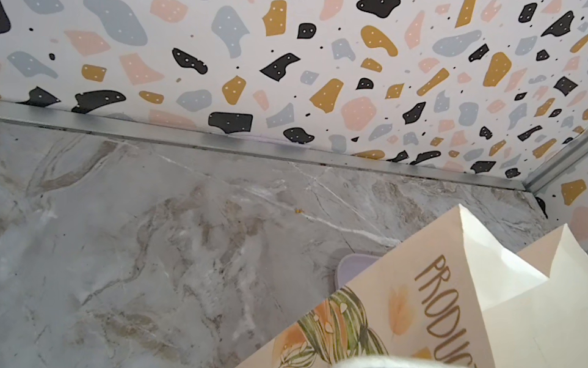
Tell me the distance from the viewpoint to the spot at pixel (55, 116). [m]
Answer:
Estimated at 0.436 m.
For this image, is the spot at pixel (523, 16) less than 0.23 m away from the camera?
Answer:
no
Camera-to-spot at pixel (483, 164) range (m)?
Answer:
0.759 m from the camera.
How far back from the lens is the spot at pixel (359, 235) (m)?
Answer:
Approximately 0.522 m.
